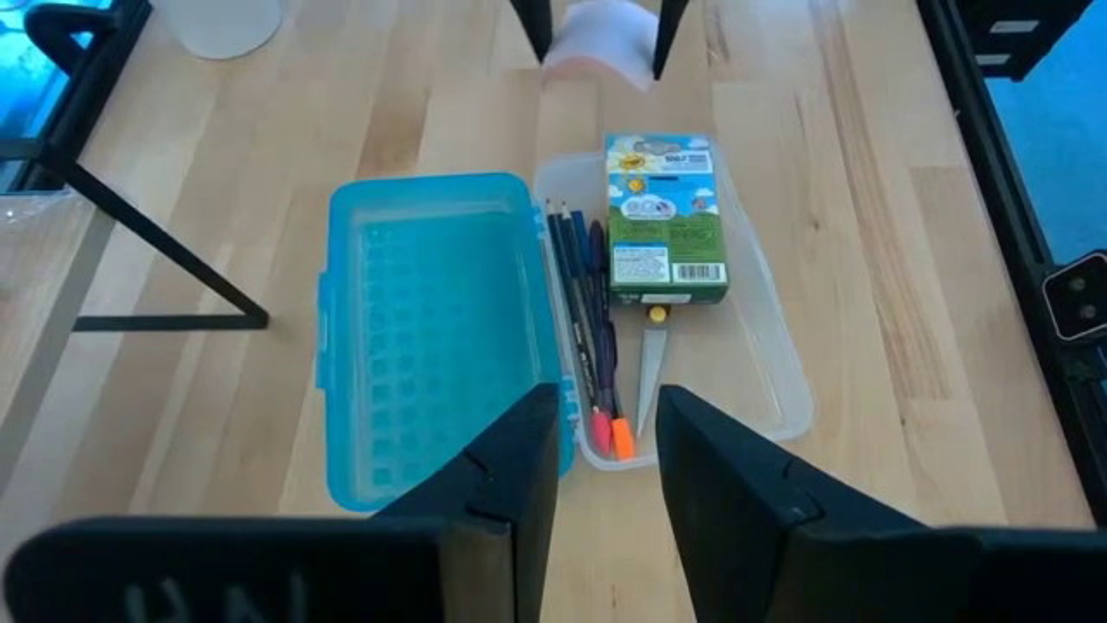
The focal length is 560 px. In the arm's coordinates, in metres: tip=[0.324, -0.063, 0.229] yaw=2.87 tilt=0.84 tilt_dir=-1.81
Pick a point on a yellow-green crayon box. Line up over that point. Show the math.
Yellow-green crayon box: pixel (663, 201)
Going straight down, the gripper lands at: (590, 548)
Offset right in the picture ≈ 0.051 m
Offset up in the picture ≈ 0.204 m
Picture right, in the arm's axes = (cos(yaw), sin(yaw)) = (cos(2.87), sin(2.87)) = (-0.963, 0.268)
Picture up, in the arm's axes = (-sin(yaw), cos(yaw)) = (-0.268, -0.963)
Move = offset right × picture right + offset up × picture up = 0.051 × (-0.963, 0.268) + 0.204 × (-0.268, -0.963) = (-0.104, -0.183) m
Goal = tip + move = (0.324, -0.063) + (-0.104, -0.183) = (0.220, -0.246) m
Distance to move = √((-0.104)² + (-0.183)²) = 0.210 m
Lined up before moving (within 0.02 m)? 0.210 ≥ 0.02, so no
